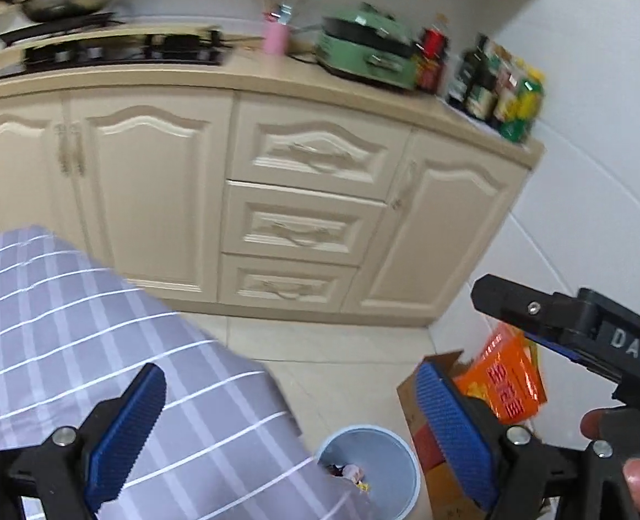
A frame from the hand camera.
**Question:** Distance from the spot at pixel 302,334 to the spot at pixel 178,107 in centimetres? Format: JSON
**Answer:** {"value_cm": 82.3}

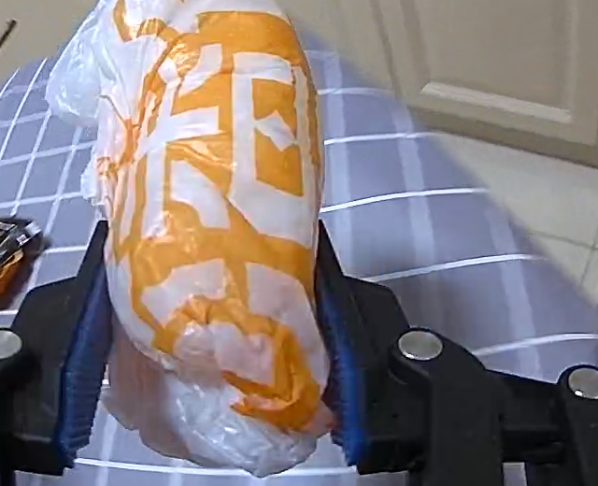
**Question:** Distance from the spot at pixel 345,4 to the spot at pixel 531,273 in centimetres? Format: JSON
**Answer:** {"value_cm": 84.9}

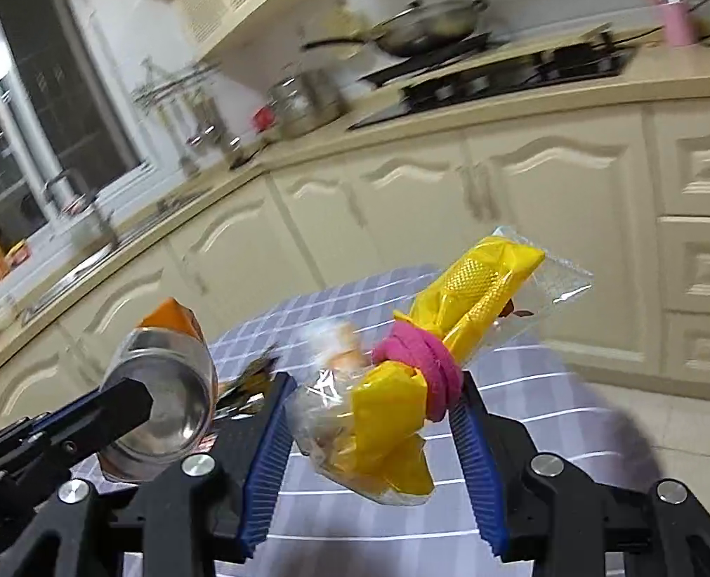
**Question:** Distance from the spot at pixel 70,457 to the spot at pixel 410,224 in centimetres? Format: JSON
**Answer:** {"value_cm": 108.5}

